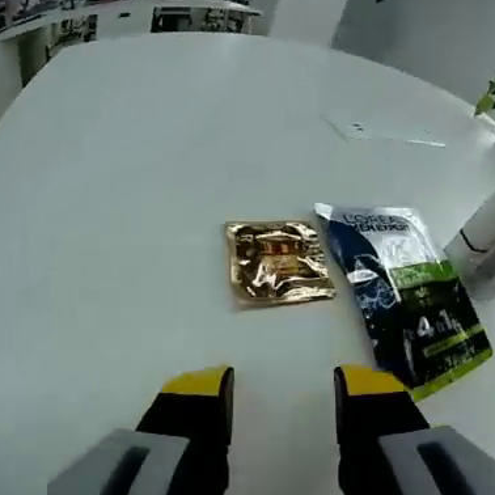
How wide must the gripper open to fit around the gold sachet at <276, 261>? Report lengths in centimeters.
6.1 centimeters
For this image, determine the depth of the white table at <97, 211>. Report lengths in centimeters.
15.5 centimeters
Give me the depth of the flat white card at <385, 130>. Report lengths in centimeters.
36.6 centimeters
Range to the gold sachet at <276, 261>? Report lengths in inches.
6.6 inches
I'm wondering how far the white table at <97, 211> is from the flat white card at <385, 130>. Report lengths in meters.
0.378 meters
